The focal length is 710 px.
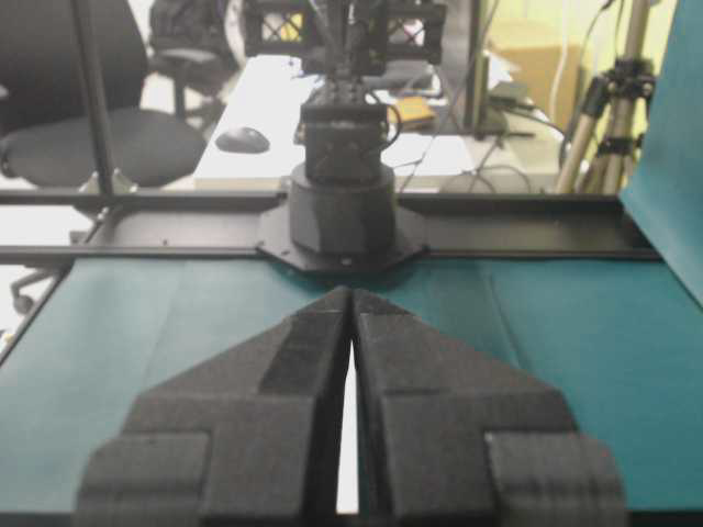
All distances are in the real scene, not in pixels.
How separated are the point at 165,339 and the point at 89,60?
0.409m

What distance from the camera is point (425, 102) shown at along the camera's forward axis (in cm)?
140.0

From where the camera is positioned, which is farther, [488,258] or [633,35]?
[633,35]

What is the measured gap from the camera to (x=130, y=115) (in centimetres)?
169.7

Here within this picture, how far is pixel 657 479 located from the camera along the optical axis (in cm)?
51.8

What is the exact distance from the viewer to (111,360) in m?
0.645

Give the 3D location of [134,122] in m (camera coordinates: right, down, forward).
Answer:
(-0.493, -0.352, 1.655)

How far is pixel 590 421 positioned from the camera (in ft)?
1.879

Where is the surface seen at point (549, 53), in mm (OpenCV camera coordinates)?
(608, -662, 2141)

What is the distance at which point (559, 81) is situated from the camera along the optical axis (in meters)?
2.155

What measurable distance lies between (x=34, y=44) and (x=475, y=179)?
3.617ft

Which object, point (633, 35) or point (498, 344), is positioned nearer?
point (498, 344)

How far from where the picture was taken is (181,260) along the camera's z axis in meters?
0.811

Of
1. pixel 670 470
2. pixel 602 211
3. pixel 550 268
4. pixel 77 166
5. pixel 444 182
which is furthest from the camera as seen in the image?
pixel 77 166

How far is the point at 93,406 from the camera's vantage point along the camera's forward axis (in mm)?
590

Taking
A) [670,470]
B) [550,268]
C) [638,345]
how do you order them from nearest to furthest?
1. [670,470]
2. [638,345]
3. [550,268]

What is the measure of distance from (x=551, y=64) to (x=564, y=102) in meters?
0.122

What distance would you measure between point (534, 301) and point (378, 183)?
0.201 m

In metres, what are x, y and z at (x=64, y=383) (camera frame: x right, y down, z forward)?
(-0.244, 0.095, 0.617)

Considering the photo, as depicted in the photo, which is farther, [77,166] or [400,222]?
[77,166]

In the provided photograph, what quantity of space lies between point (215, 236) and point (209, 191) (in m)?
0.121

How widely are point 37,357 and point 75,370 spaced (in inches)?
1.82

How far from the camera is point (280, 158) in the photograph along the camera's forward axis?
3.715 feet
